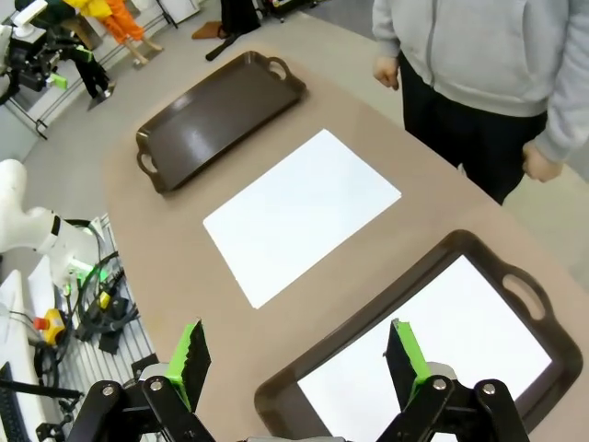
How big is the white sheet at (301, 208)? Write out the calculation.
True size ≈ 29.3 cm
Endpoints: (229, 266), (362, 161)
Apparent size = √((362 - 229)² + (266 - 161)²) = 169 px
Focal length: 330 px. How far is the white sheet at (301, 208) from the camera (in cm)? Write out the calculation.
Distance = focal length × true size / apparent size = 330 × 29.3 / 169 = 57.2 cm
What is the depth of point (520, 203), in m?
1.310
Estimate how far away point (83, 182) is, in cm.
233.1
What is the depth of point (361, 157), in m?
0.575
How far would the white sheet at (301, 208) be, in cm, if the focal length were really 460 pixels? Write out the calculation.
Distance = focal length × true size / apparent size = 460 × 29.3 / 169 = 79.8 cm
